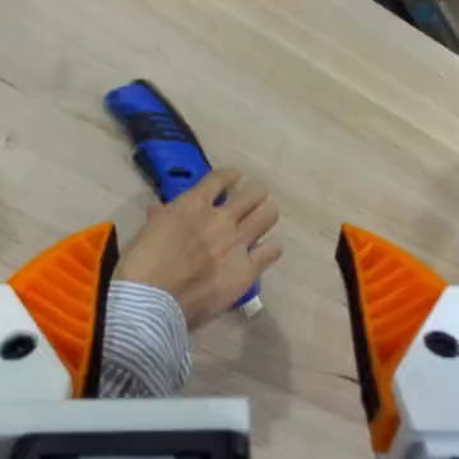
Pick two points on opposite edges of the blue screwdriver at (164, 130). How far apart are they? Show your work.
Actual span: about 4.0 cm
Edge pixels: (134, 150), (181, 119)
Span in pixels = sqrt((181 - 134)^2 + (150 - 119)^2) = 56 px
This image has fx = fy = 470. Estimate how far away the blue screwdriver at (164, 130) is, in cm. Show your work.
Depth = focal length * actual span / span in pixels = 470 * 4.0 / 56 = 33.6 cm
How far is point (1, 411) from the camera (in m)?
0.100
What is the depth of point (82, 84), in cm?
32.1
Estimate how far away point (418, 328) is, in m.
0.130
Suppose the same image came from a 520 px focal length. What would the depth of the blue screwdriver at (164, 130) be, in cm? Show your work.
Depth = focal length * actual span / span in pixels = 520 * 4.0 / 56 = 37.1 cm
